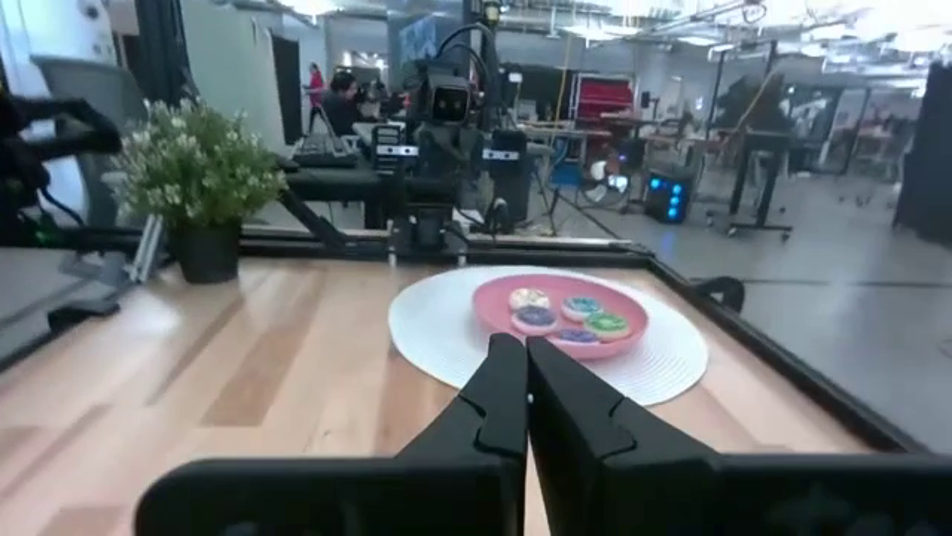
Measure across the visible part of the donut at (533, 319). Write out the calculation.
Actual size ≈ 4.9 cm
Edges: (512, 320), (555, 320)
Apparent size = 555 − 512 = 43 px
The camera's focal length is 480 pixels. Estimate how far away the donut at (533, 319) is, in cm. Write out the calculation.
Depth = focal length × actual size / apparent size = 480 × 4.9 / 43 = 54.7 cm
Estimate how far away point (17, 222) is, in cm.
68.8
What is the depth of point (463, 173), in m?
0.567
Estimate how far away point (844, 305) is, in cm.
286.3
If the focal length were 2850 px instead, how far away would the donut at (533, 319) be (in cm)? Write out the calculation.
Depth = focal length × actual size / apparent size = 2850 × 4.9 / 43 = 324.8 cm
